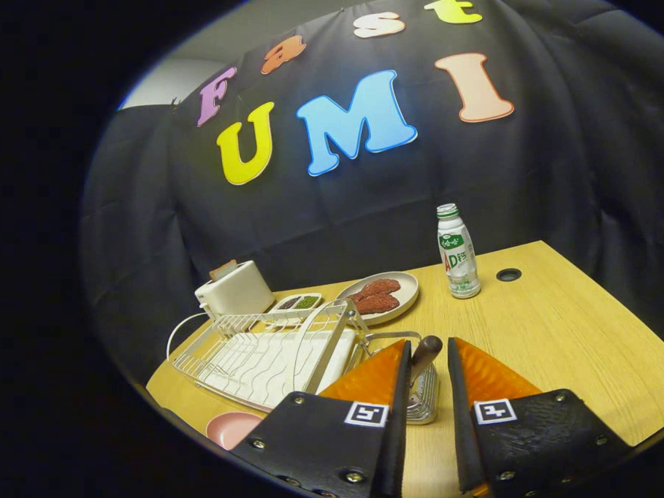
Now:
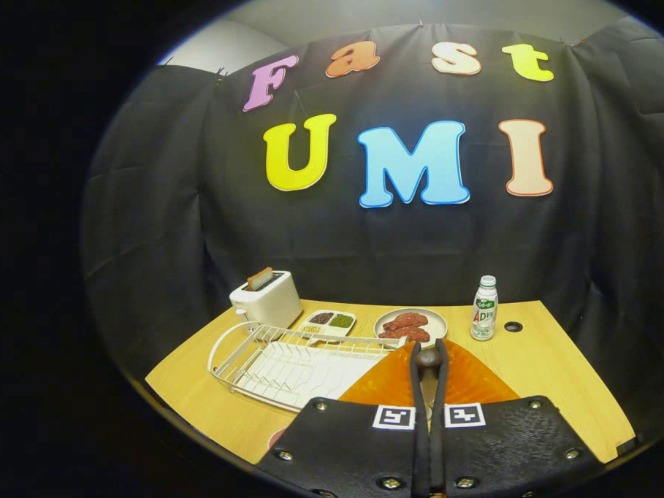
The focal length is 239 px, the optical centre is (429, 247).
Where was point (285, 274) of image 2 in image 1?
[248, 263]
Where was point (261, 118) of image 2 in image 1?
[213, 128]
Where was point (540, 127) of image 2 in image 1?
[480, 57]
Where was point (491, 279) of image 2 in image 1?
[450, 206]
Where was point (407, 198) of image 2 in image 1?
[352, 154]
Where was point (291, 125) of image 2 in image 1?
[237, 124]
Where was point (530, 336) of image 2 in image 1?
[532, 282]
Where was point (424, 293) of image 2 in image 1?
[396, 256]
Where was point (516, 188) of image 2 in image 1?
[471, 115]
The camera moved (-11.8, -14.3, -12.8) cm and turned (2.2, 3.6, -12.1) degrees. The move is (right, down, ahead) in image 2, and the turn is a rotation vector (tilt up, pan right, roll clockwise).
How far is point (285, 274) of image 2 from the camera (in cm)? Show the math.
Same point in image 1: (248, 263)
Lens distortion: too large to triangulate
Estimated depth ≈ 64.5 cm
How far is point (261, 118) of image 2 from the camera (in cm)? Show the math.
Same point in image 1: (213, 128)
Lens distortion: too large to triangulate
Estimated depth ≈ 64.1 cm
